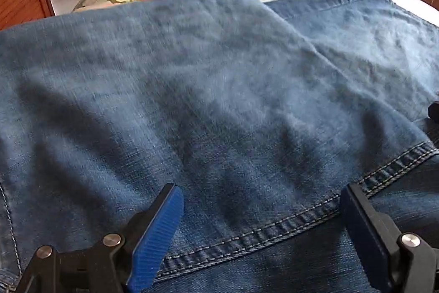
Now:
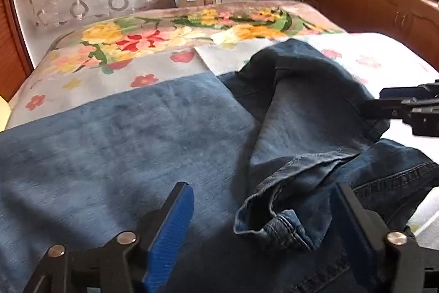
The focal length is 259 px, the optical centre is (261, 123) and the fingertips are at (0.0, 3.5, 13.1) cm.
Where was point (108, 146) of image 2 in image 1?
[144, 40]
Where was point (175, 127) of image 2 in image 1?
[216, 29]
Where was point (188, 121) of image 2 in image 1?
[230, 25]
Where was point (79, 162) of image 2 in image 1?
[111, 51]
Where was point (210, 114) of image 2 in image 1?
[253, 21]
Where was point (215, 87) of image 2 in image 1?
[257, 1]
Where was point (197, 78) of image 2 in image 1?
out of view
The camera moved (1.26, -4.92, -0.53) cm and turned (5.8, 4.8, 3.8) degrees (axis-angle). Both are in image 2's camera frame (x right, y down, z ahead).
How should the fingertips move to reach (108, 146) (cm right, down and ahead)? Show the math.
Same point in image 1: (144, 40)
Lens distortion: too large to triangulate
Depth by eye: about 15.2 cm
Right of the camera: about -10.3 cm
Down from the camera: about 1.5 cm
Offset = (right, down, depth) - fingertips = (-10.3, 1.5, 15.2) - (0.0, 3.5, 13.1) = (-10.3, -2.0, 2.1) cm
Between the fingers? no
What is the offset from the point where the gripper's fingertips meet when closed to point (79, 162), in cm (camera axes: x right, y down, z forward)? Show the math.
Same point in image 1: (111, 51)
Lens distortion: too large to triangulate
Depth by eye: about 13.6 cm
Right of the camera: about -11.8 cm
Down from the camera: about 2.5 cm
Offset = (right, down, depth) - fingertips = (-11.8, 2.5, 13.6) - (0.0, 3.5, 13.1) = (-11.8, -1.0, 0.5) cm
Between the fingers? no
